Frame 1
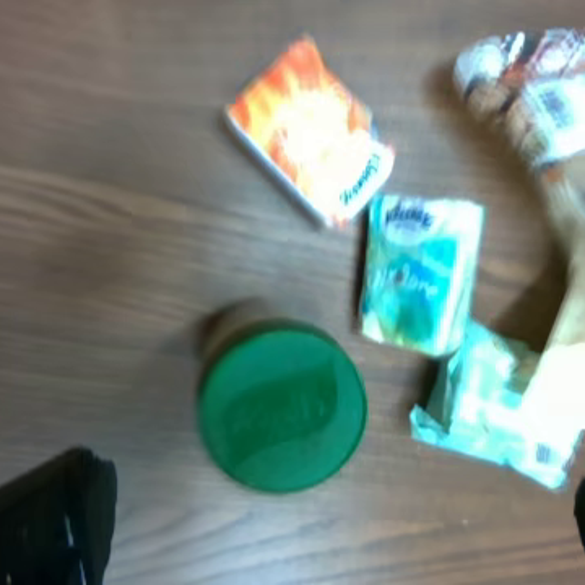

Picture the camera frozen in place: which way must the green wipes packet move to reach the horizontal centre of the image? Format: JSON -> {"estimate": "left"}
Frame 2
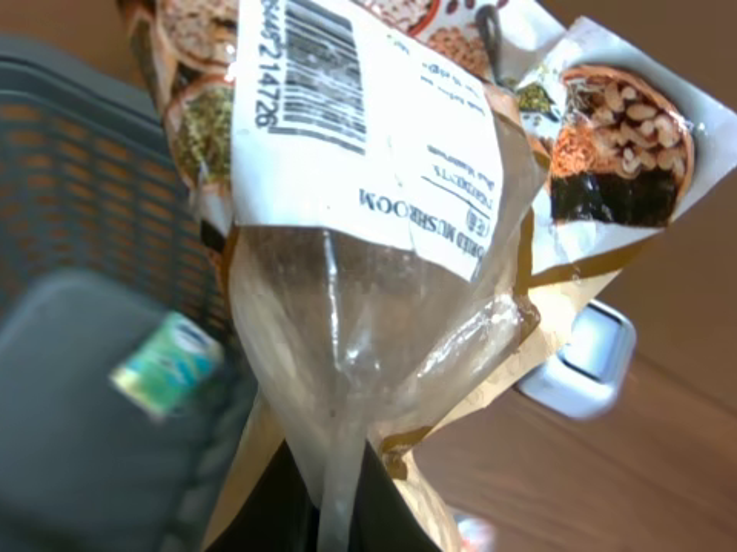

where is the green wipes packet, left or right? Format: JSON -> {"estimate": "left"}
